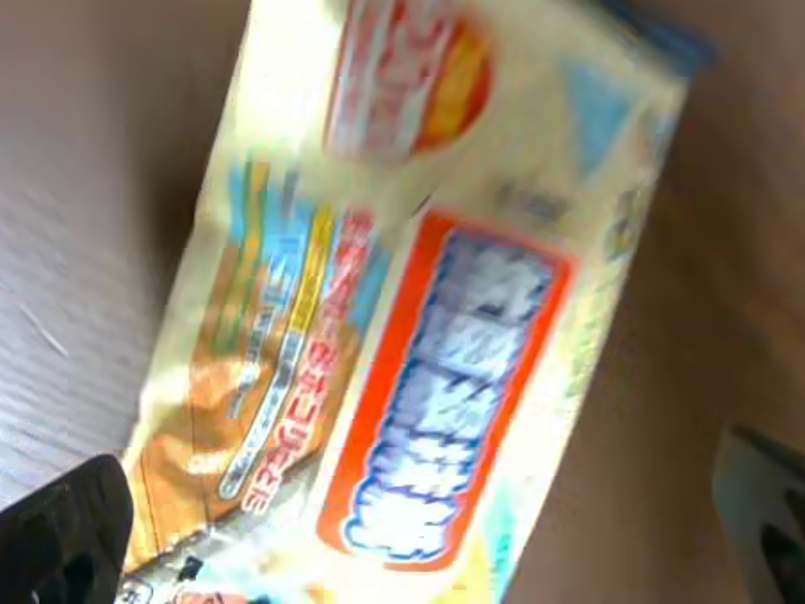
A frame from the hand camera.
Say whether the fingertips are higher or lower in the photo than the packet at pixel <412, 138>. In the photo, the fingertips appear lower than the packet at pixel <412, 138>.
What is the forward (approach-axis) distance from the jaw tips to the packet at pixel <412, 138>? Close to 2.4 in.
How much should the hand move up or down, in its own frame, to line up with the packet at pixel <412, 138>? Shift 1.8 in up.
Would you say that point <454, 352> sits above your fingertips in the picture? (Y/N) Y.
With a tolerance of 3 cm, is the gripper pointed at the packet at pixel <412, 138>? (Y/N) N
